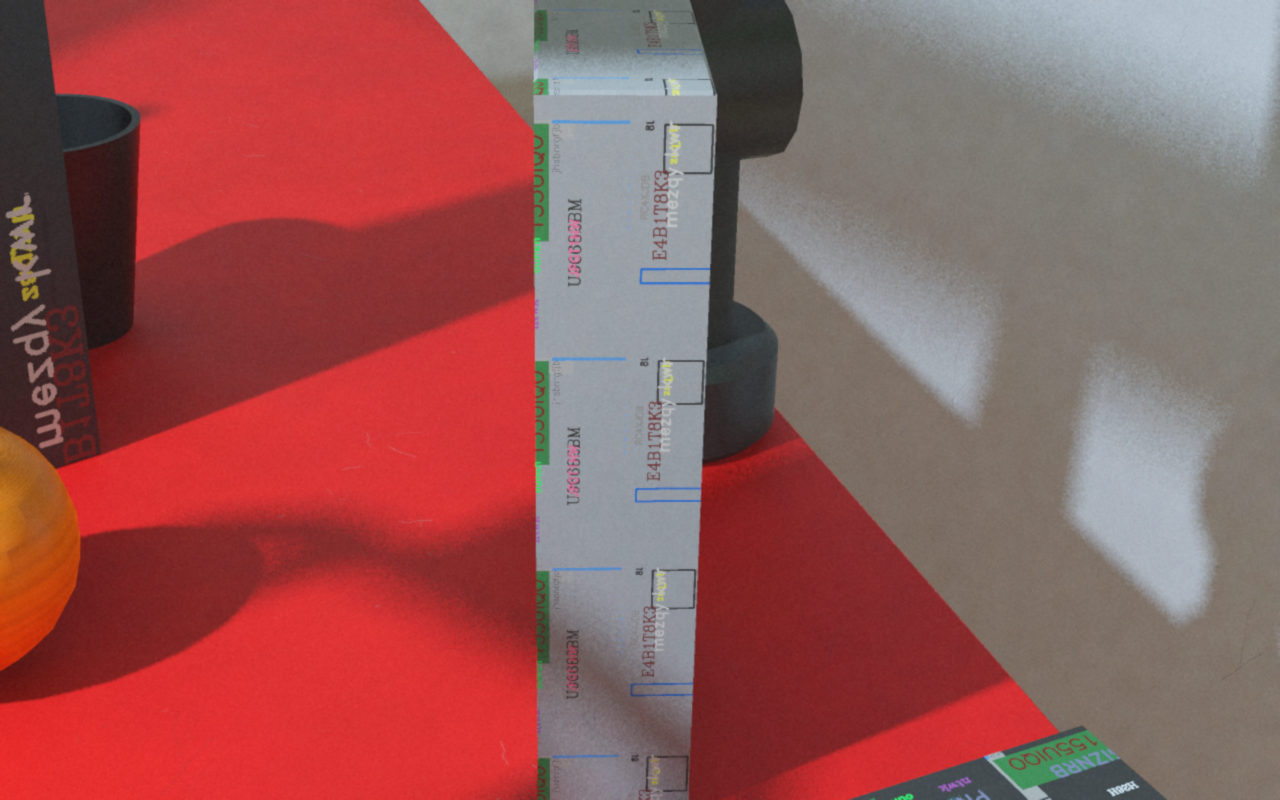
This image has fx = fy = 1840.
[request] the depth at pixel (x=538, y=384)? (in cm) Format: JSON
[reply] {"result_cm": 39.1}
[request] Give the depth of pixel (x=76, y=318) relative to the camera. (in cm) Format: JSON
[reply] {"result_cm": 57.6}
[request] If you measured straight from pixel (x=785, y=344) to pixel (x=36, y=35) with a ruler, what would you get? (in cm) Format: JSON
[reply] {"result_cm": 108.5}
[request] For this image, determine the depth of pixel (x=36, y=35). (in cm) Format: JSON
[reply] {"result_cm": 53.4}
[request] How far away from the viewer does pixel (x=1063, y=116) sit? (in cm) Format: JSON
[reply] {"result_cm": 110.4}
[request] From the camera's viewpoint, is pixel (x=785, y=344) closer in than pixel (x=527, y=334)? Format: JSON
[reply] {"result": false}
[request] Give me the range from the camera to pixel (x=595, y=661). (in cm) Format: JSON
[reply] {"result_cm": 42.4}
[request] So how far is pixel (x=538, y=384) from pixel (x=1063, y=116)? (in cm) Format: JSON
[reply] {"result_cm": 78.3}
